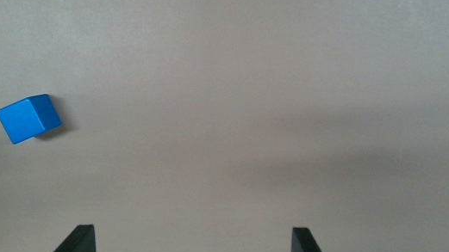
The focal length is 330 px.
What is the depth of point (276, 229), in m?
0.515
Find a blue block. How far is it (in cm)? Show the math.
Pixel: (32, 116)
Opposite edges: (21, 100), (36, 135)
Size in pixels = √((36 − 21)² + (135 − 100)²) = 38 px
True size ≈ 5.0 cm
Depth = focal length × true size / size in pixels = 330 × 5.0 / 38 = 43.4 cm
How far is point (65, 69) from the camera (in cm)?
47.4
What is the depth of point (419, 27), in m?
0.471
